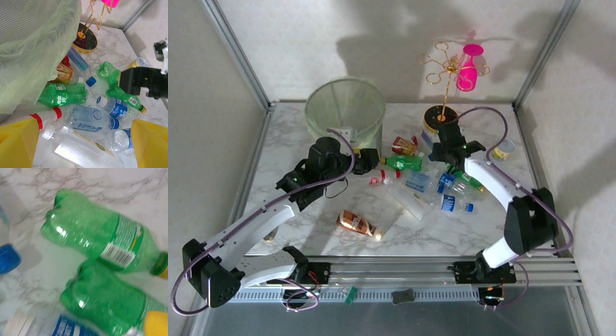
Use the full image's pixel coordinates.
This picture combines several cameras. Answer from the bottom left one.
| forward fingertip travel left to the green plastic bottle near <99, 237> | 4 in. |
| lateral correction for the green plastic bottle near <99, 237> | Right. |
